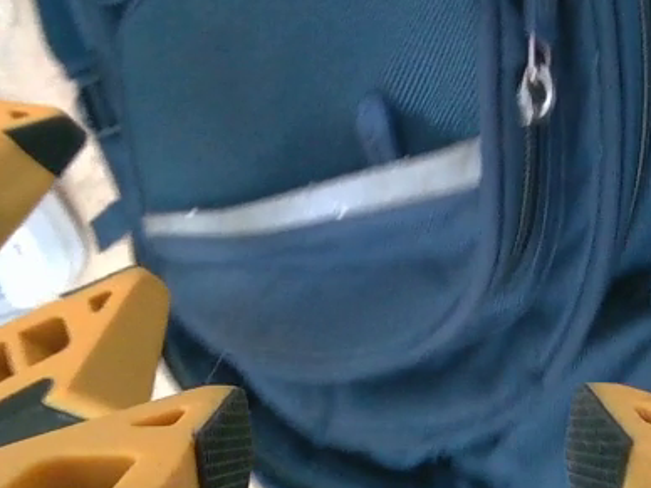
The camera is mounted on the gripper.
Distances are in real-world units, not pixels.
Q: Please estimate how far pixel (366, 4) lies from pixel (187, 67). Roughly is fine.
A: Around 5 inches, point to point.
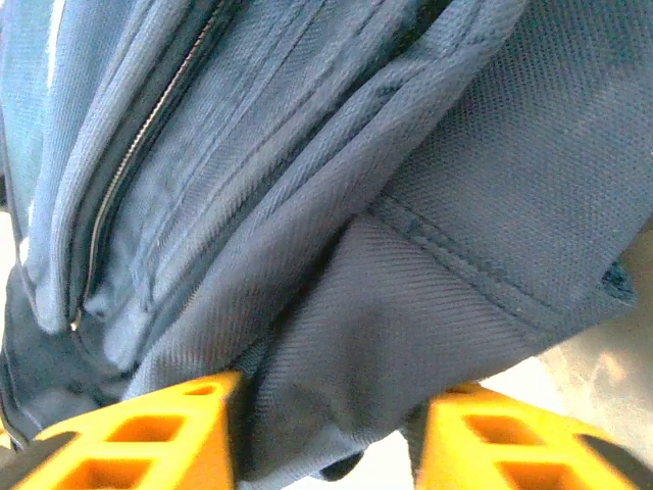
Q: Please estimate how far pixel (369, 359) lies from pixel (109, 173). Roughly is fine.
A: Around 3 inches, point to point.
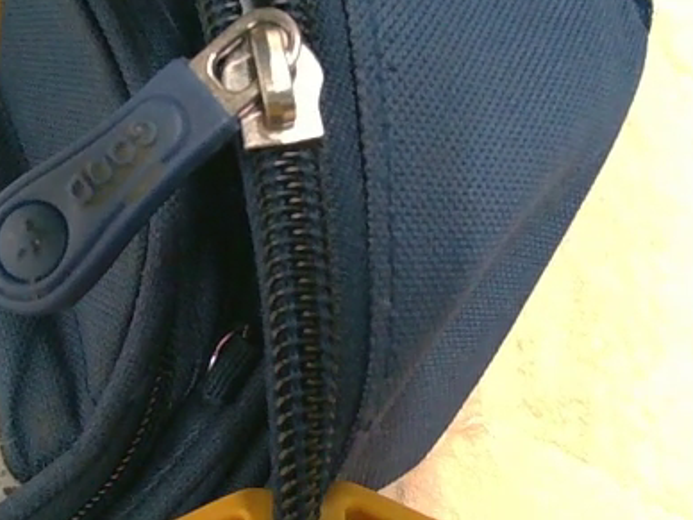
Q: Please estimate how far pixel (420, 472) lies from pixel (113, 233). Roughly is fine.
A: Around 5 inches, point to point.
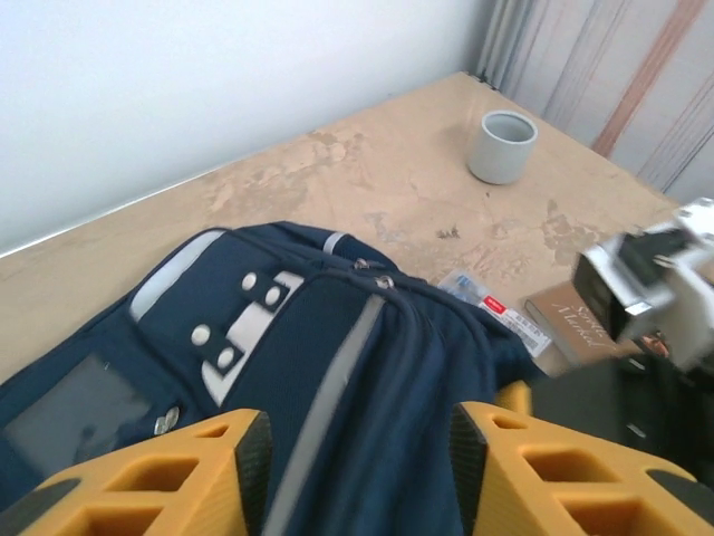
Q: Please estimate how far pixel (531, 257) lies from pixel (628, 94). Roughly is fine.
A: Around 14 inches, point to point.
